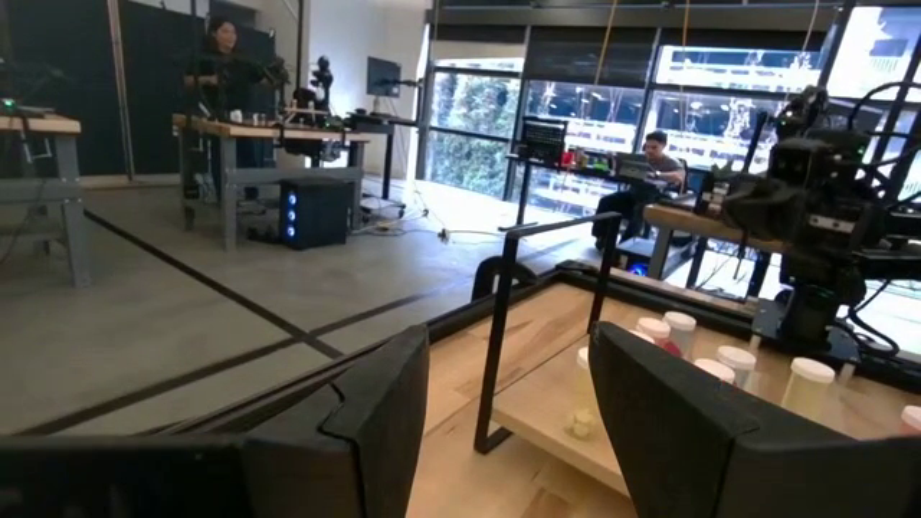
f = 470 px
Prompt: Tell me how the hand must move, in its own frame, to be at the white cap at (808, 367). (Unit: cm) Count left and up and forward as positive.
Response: -24.8, -13.8, 20.5

